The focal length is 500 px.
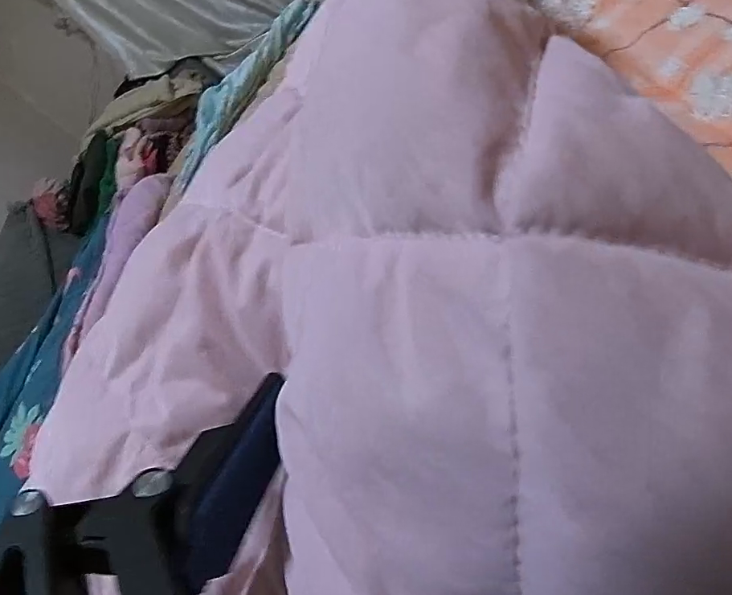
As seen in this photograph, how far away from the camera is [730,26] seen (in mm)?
114

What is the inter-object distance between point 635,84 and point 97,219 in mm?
2189

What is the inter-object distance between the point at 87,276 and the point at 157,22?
68.48 inches

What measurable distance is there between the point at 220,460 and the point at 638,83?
6.64 inches

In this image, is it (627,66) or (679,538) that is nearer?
(679,538)

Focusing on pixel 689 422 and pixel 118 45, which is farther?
pixel 118 45

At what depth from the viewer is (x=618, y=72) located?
0.493ft

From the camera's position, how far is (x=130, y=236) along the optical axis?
123.3 centimetres

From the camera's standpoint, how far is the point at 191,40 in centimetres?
226.6

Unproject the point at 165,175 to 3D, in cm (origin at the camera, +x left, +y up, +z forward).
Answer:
(66.6, 37.1, 147.7)

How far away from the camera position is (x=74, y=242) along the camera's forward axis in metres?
1.970

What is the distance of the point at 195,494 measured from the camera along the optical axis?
0.075 meters

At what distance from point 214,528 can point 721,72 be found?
0.581ft

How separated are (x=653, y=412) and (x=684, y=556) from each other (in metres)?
0.019

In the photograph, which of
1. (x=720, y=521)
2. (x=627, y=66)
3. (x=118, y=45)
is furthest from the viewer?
(x=118, y=45)

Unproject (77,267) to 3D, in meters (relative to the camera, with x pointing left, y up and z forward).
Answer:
(0.813, 0.062, 1.205)

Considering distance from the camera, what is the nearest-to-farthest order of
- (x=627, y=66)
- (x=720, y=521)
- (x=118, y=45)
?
(x=720, y=521), (x=627, y=66), (x=118, y=45)

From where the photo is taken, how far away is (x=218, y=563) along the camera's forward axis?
0.240 ft

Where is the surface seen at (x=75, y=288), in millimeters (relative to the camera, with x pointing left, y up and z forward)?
(760, 6, 1121)

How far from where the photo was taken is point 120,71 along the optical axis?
2330mm

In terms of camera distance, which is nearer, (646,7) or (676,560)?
(676,560)

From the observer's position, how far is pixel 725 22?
11.6cm

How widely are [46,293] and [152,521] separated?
2098mm
